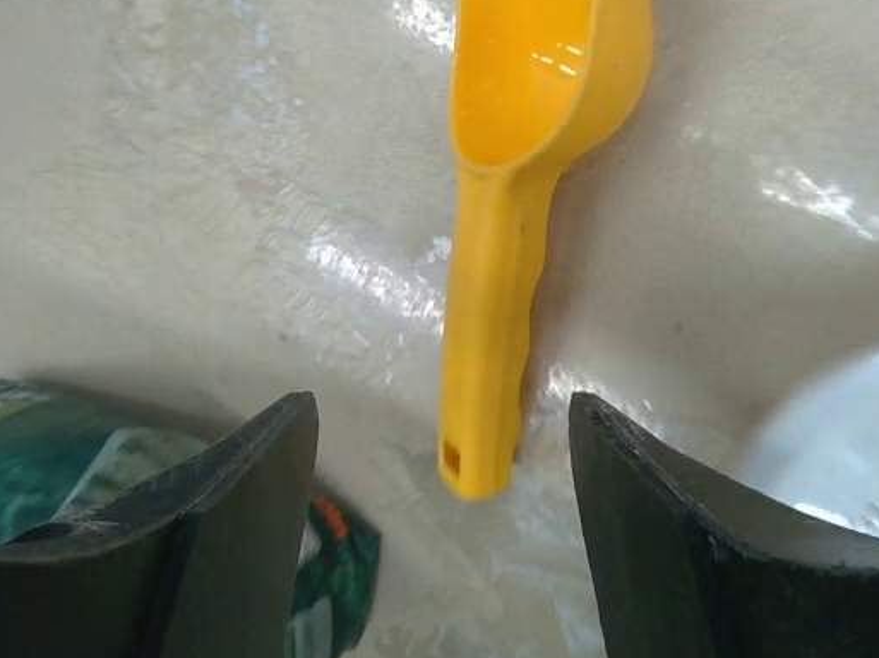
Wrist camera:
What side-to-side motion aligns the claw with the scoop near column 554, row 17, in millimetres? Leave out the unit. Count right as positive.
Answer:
+33
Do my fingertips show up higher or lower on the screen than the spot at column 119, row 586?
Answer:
higher
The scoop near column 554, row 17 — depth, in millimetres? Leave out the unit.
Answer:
199
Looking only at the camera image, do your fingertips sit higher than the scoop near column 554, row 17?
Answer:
no
